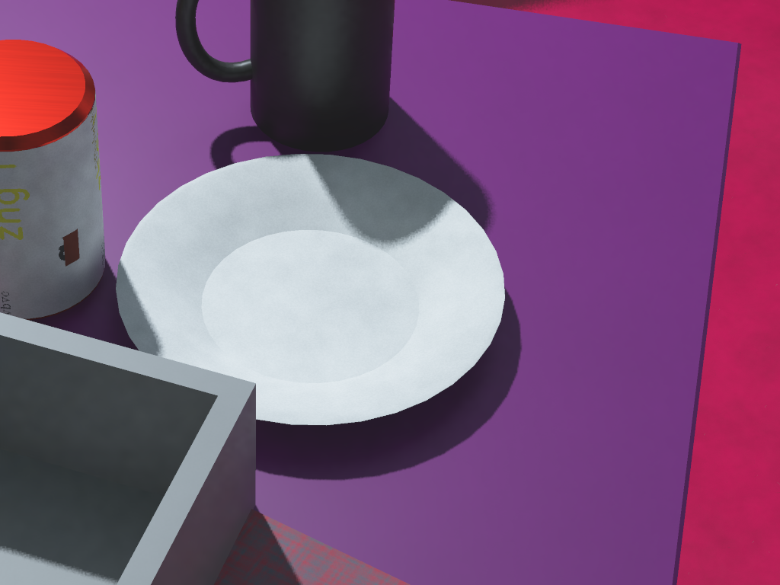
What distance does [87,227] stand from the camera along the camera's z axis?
3.373 ft

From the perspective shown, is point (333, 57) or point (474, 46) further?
point (474, 46)

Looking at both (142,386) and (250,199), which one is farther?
(250,199)

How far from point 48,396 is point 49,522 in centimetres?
5.3

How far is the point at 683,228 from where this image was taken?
1.112 meters

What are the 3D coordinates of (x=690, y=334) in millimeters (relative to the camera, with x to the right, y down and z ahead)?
(139, 19, 1061)

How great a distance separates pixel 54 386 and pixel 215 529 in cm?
9.2

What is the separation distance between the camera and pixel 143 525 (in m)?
0.962

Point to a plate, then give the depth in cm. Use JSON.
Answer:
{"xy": [314, 286], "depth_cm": 106.7}

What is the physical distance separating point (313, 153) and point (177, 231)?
9.7 centimetres

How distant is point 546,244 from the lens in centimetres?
110.0

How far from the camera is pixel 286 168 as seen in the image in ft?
3.627

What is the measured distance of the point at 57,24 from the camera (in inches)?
47.39

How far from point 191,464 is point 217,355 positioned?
143 millimetres

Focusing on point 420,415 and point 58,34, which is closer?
point 420,415

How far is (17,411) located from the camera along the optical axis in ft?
3.173

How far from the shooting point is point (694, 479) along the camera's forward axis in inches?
82.56

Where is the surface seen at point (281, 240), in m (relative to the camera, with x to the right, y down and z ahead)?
(-0.051, -0.025, 1.088)
